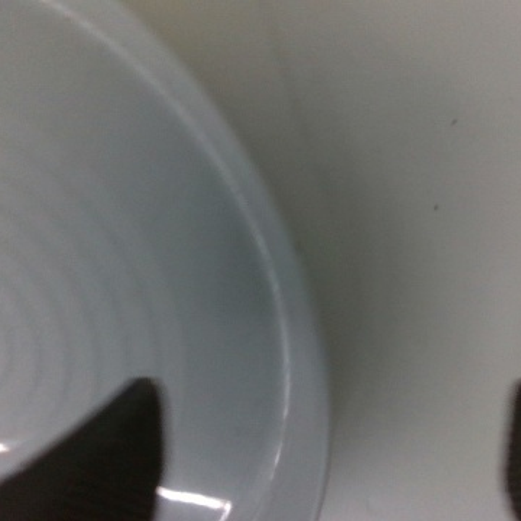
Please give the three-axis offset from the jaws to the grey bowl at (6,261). 0.072 metres to the left, 0.019 metres up and 0.038 metres forward, relative to the hand.
